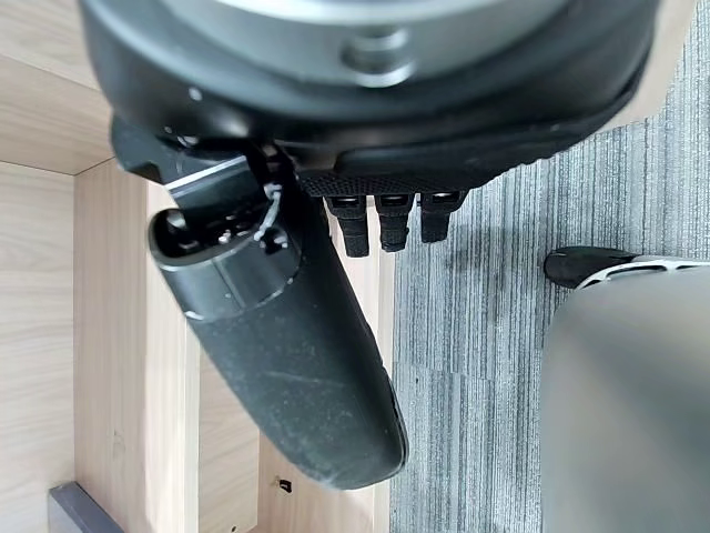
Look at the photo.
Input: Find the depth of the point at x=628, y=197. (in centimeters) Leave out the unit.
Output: 51.4
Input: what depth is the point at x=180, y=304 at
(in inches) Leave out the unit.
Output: 2.5
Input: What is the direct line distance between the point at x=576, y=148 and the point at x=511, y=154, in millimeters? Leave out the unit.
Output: 621
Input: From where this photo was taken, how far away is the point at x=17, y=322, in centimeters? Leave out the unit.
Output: 47.6
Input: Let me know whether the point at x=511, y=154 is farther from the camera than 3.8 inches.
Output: no
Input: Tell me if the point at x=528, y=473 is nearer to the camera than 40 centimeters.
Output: no
